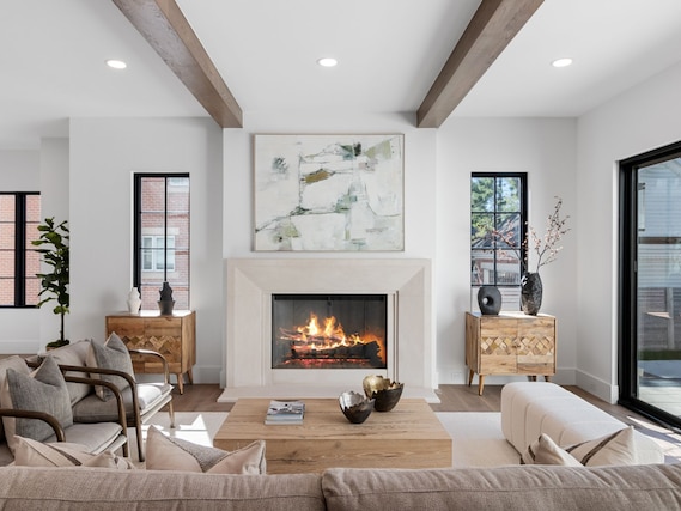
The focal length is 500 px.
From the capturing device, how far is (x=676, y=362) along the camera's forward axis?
12.3ft

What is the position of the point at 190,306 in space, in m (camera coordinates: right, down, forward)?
(-1.47, 0.51, 4.88)

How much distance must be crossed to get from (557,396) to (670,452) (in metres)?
0.90

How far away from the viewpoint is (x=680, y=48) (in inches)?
128

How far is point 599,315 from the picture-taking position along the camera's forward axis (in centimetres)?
455

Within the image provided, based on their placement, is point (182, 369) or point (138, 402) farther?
point (182, 369)

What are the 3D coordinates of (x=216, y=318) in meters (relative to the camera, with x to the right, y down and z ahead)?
(-1.23, 0.63, 4.89)

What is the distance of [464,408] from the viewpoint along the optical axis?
163 inches

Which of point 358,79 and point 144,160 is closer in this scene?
point 358,79

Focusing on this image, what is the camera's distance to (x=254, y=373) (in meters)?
4.58

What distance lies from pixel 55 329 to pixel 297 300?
3.07 m

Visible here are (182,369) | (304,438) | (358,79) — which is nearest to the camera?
(304,438)

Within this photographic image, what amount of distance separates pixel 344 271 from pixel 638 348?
257 cm

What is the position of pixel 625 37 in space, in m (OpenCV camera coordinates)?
(1.76, -1.35, 3.11)

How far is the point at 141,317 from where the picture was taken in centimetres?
448

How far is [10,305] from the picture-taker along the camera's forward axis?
641cm

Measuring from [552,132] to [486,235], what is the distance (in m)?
1.19

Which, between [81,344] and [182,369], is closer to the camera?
[81,344]

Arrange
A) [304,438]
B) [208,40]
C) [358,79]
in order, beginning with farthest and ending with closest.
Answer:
[358,79] > [208,40] > [304,438]

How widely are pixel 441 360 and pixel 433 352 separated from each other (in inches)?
10.5

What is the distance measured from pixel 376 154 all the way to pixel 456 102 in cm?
100

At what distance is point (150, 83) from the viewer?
3.88 metres

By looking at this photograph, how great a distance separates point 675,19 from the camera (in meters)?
2.86
